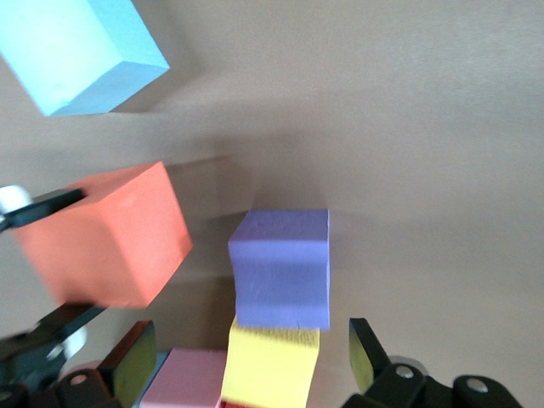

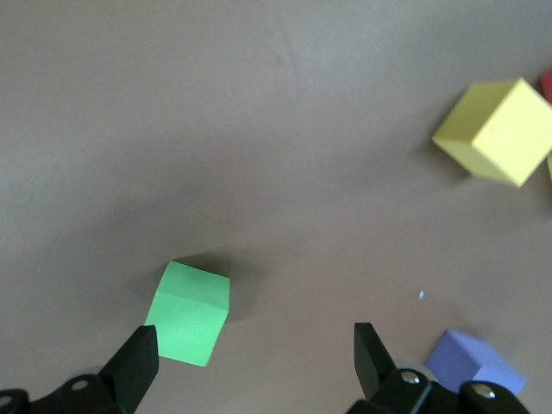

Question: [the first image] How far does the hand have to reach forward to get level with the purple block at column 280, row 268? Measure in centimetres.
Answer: 2.5 cm

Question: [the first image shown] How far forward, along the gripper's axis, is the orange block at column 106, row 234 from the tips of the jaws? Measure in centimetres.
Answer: 1.8 cm

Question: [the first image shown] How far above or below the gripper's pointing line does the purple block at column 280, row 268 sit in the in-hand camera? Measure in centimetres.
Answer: 2.1 cm up

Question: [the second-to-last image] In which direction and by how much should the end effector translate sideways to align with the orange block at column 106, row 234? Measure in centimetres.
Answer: 7.9 cm left

